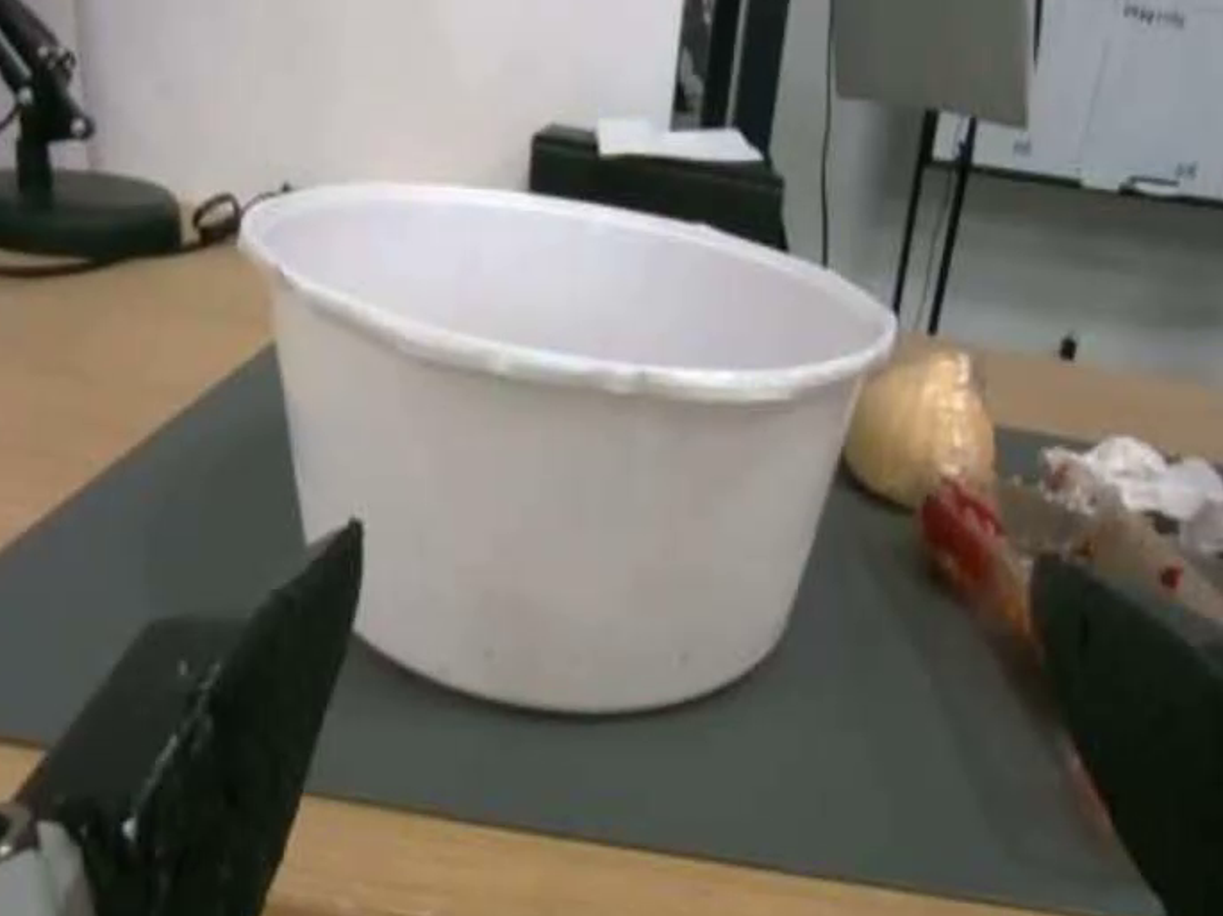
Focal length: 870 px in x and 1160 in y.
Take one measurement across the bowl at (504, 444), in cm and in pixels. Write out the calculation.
Real span ≈ 16.9 cm
Opposite edges: (284, 401), (824, 508)
Span in the image = √((824 - 284)² + (508 - 401)²) = 550 px
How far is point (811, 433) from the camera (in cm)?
25.2
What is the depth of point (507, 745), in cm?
25.4
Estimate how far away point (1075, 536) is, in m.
0.389
